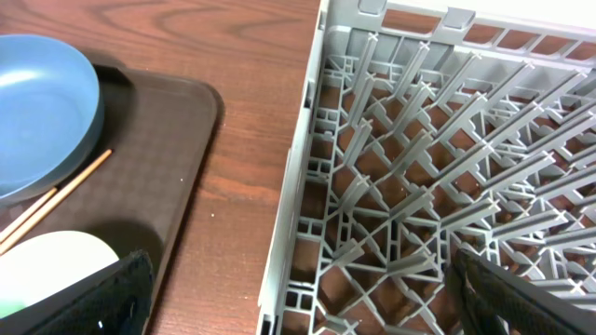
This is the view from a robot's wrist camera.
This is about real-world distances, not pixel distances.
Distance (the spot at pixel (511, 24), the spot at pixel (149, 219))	428mm
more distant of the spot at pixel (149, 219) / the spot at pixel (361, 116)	the spot at pixel (361, 116)
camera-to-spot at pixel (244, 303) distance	282mm
